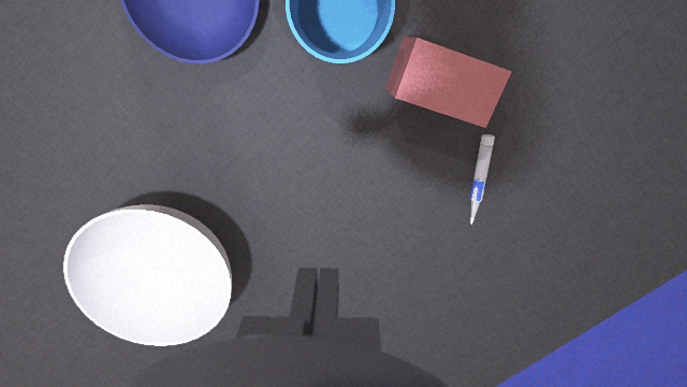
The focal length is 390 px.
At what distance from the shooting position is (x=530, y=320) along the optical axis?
1.755 ft

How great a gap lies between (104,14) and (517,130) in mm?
436

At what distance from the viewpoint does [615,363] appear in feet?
5.930

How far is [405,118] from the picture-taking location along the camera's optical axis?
42.2cm

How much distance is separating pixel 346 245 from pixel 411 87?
0.214m

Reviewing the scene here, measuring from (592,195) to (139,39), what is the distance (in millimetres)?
525

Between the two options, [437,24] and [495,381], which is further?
[495,381]

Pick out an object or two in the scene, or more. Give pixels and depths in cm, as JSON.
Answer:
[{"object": "marker", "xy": [481, 172], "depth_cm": 43.5}, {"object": "block", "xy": [446, 81], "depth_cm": 34.4}, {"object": "bowl", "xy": [149, 274], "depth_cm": 47.9}]

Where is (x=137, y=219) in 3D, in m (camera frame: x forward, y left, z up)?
(0.443, 0.232, -0.030)

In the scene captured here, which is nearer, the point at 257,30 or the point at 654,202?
the point at 257,30

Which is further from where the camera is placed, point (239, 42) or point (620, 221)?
point (620, 221)

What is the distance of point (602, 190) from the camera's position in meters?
0.464

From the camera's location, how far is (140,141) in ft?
1.383

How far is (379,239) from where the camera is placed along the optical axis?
47.8 centimetres

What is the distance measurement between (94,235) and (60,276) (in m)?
0.115

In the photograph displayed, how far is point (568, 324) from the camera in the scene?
1.770 ft

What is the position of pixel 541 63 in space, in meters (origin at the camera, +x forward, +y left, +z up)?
(0.405, -0.205, 0.134)

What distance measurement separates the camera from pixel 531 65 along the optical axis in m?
0.406
